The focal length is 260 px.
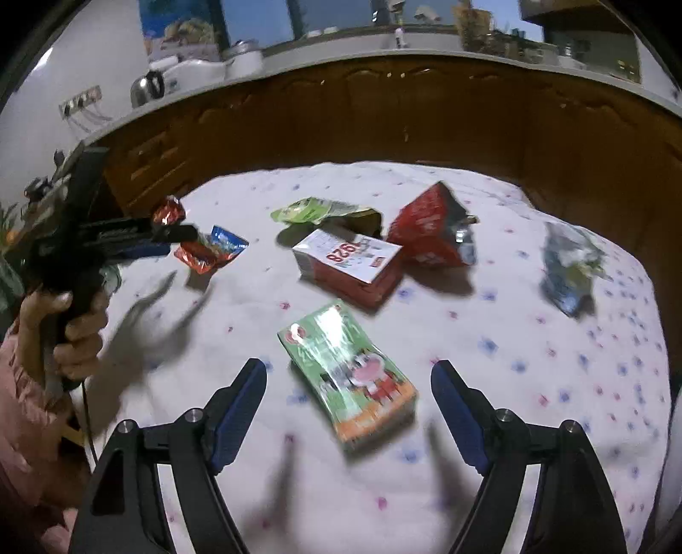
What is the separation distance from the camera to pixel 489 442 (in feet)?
0.206

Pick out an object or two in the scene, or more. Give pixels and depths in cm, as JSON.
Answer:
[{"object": "green carton", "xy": [348, 375], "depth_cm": 13.9}, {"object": "tabletop", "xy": [533, 384], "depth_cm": 13.4}]

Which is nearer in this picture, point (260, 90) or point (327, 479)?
point (327, 479)

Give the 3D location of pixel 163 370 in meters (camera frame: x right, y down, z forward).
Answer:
(-0.167, 0.070, 0.188)

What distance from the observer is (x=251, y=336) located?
20.4cm

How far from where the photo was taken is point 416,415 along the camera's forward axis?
142 millimetres

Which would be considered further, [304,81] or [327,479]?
[304,81]

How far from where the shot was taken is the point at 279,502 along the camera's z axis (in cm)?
11.4

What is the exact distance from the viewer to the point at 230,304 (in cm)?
23.4

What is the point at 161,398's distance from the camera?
6.59 inches

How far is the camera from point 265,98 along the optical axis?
1106 mm

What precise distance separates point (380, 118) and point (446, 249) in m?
1.328

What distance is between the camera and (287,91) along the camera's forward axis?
1.113 metres

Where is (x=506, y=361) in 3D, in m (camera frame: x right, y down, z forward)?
(0.109, 0.046, 0.151)

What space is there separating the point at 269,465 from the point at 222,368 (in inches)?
3.47

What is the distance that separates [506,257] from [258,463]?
0.866ft

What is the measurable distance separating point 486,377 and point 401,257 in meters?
0.114

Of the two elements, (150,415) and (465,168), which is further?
(465,168)
